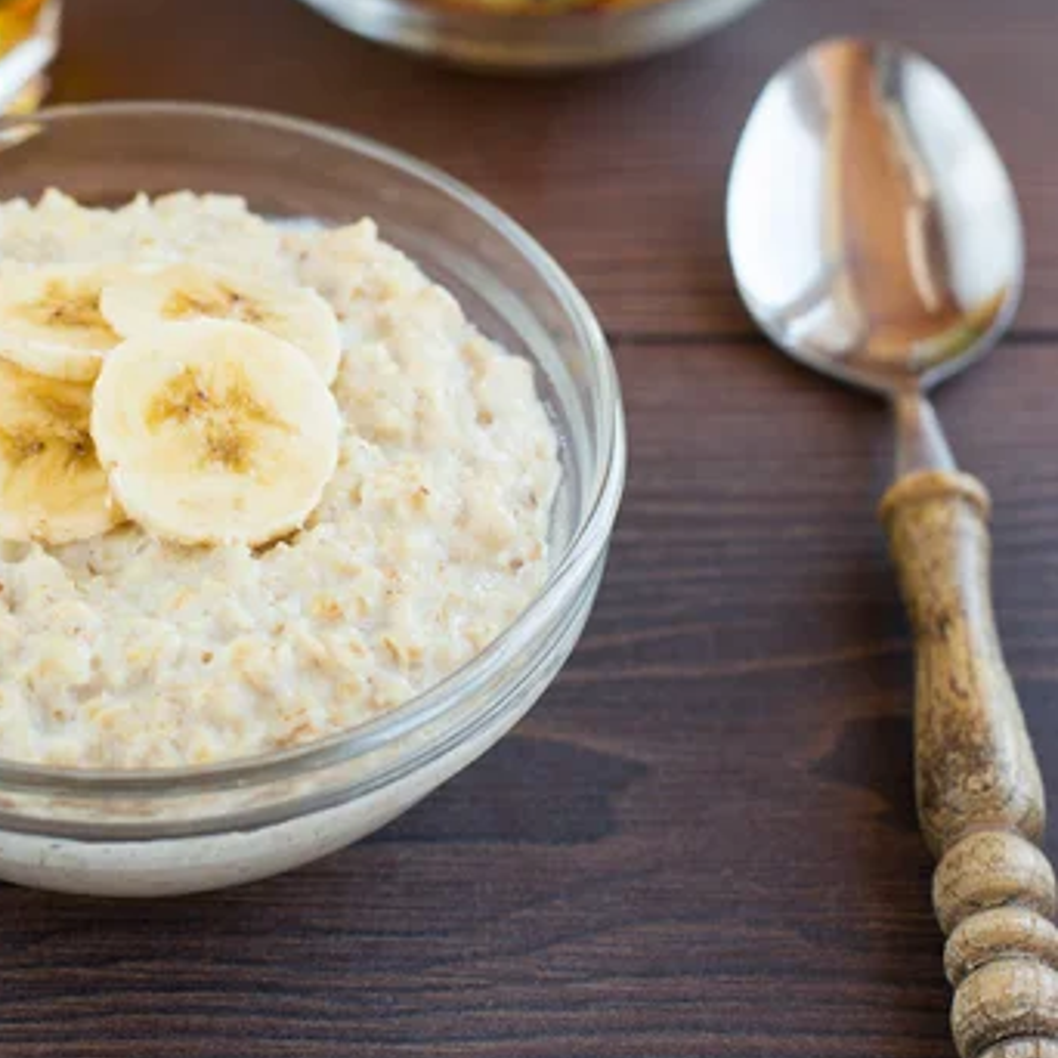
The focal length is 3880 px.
The banana slice seen at (x=215, y=431) lies at roughly 515 mm from the camera.
The camera sees the oatmeal porridge at a depth of 510 mm.
In terms of distance to the camera, between the spot at pixel (x=78, y=437) and the spot at pixel (x=1044, y=10) the larger belongs to the spot at pixel (x=1044, y=10).
The vector from the banana slice seen at (x=215, y=431) to the oatmeal porridge seen at (x=134, y=484) has a length of 13 mm.
The camera depth at the spot at pixel (x=508, y=465) is 532 mm.
